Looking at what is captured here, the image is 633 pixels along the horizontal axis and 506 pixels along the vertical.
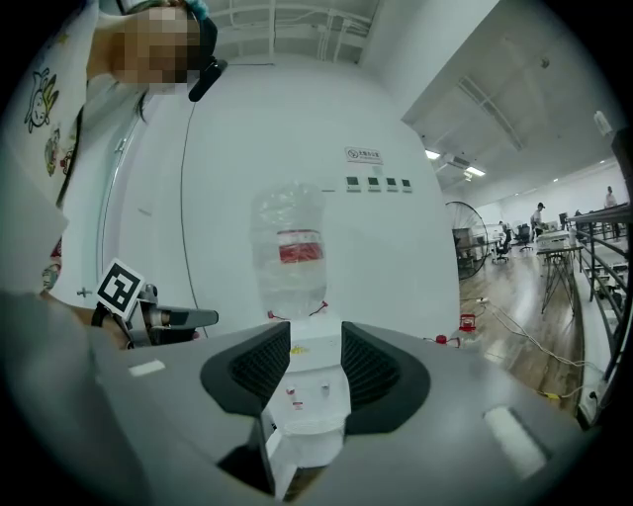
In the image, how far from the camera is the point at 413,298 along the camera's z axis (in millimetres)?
781

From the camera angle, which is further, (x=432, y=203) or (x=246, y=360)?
(x=432, y=203)

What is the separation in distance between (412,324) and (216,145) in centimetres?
160.7

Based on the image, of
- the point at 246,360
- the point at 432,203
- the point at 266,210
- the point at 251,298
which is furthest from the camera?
the point at 432,203

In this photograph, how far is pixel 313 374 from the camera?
40.6cm

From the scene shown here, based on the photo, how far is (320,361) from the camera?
1.276ft

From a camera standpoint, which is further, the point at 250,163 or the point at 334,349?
the point at 250,163

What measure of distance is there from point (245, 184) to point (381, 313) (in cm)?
99.3

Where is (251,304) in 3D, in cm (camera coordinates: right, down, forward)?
(-30.5, 25.3, 64.3)

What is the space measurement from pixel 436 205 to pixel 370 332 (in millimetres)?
1235

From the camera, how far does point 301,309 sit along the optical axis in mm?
473

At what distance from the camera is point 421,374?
0.139ft

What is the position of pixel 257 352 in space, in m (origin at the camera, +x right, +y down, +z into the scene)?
(-0.034, 0.058, 0.072)

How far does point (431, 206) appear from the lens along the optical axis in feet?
2.911

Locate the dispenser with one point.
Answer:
(307, 390)

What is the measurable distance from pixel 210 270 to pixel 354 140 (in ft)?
3.718

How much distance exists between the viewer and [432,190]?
0.910m

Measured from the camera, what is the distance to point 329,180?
30.30 inches
